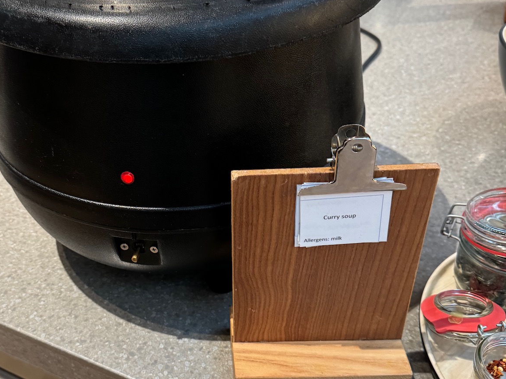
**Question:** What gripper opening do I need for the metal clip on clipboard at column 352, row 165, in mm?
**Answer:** Around 60 mm.

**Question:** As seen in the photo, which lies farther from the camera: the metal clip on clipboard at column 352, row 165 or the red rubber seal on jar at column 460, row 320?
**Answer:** The red rubber seal on jar.

